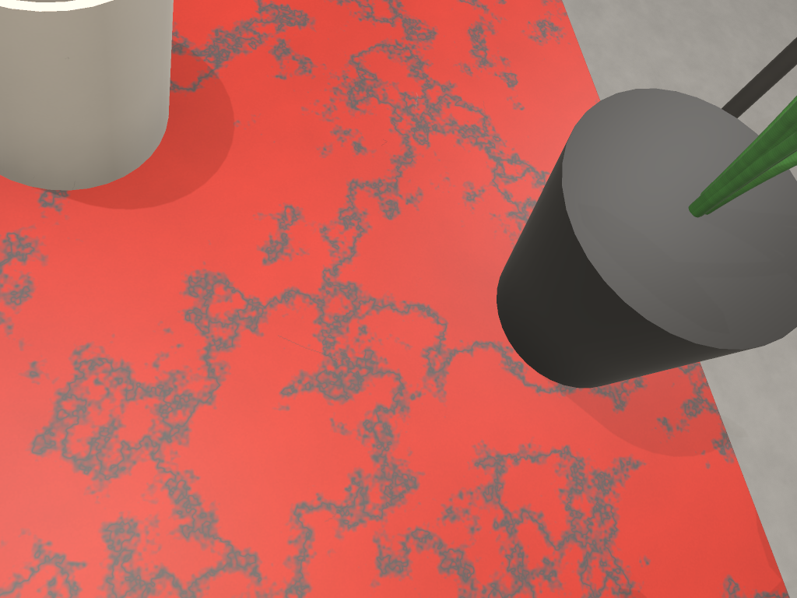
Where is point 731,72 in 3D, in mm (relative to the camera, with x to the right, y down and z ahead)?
(612, -416, 1446)

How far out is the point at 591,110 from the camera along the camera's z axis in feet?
0.838

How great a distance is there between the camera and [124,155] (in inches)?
11.05

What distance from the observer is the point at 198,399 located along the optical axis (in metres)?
0.268

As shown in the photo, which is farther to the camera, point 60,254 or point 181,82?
point 181,82

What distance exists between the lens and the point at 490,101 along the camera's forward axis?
1.178 feet

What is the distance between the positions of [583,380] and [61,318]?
0.616 ft

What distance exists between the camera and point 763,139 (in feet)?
0.706

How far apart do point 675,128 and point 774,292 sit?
6.3 cm

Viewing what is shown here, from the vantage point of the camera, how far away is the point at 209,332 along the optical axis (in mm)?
278

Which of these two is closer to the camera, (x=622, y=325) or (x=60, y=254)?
(x=622, y=325)

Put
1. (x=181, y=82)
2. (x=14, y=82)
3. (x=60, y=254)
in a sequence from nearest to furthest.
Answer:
(x=14, y=82)
(x=60, y=254)
(x=181, y=82)

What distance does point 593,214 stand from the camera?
9.38 inches

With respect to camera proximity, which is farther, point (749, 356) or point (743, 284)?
point (749, 356)

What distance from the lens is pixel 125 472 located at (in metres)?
0.252

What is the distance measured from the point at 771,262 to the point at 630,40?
1.271 meters

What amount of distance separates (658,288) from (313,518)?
0.438 ft

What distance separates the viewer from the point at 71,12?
0.684ft

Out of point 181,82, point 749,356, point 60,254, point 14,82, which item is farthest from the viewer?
point 749,356

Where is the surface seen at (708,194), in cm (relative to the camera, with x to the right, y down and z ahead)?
(9.5, -3.2, 24.1)

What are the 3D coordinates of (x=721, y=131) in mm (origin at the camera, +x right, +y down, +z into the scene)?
(111, -57, 269)

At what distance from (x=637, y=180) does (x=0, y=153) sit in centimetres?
21.1
